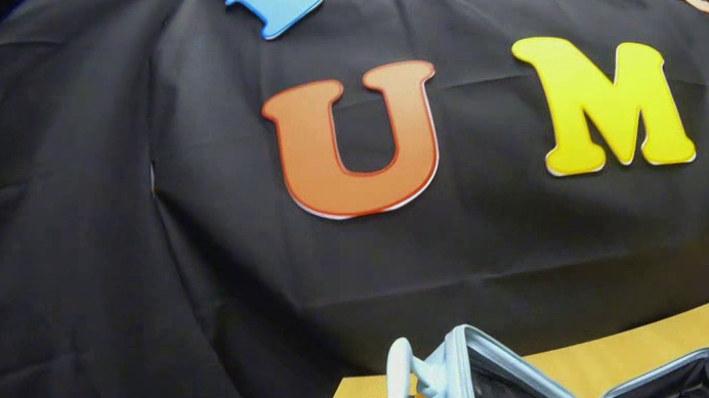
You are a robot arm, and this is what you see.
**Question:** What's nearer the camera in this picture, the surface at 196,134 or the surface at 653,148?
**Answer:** The surface at 653,148.

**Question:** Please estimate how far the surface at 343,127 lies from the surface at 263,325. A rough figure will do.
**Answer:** 0.42 meters.

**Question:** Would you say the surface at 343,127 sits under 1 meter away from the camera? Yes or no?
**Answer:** Yes.

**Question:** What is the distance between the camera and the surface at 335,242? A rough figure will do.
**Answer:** 0.52 meters.

